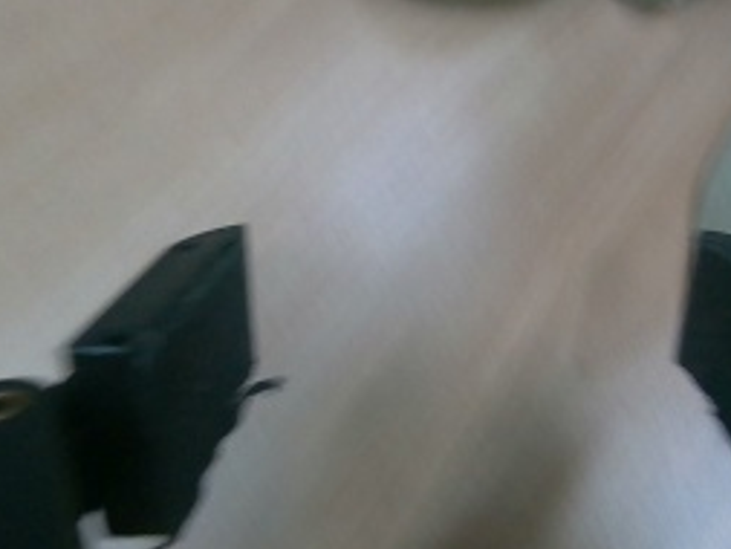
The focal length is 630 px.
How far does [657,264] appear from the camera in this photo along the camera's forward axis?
0.454 ft

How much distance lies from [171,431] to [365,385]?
6.3 centimetres

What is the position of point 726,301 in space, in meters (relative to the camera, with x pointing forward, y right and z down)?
(0.083, 0.050, 0.004)

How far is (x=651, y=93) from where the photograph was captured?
0.521ft

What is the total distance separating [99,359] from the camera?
0.220 ft

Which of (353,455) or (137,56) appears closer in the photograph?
(353,455)

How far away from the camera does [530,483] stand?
0.120m

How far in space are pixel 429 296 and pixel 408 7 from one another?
91 millimetres

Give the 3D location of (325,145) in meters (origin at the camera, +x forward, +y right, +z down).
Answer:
(0.157, -0.010, -0.032)

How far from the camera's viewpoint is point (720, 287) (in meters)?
0.084

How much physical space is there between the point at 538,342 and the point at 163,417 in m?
0.085

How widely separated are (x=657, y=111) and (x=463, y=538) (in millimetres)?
115

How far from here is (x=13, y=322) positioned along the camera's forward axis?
5.59 inches

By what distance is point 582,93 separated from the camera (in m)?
0.160

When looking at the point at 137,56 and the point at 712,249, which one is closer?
the point at 712,249

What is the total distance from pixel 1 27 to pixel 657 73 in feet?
0.602

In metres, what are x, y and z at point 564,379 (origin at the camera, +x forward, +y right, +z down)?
(0.128, 0.042, 0.022)

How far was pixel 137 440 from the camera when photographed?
70 mm

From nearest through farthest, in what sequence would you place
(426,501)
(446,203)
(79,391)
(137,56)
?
(79,391) → (426,501) → (446,203) → (137,56)

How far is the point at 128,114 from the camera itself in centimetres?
16.5

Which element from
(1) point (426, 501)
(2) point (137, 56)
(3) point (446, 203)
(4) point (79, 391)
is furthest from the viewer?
(2) point (137, 56)

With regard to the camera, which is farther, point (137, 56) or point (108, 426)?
point (137, 56)

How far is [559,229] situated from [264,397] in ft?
0.248
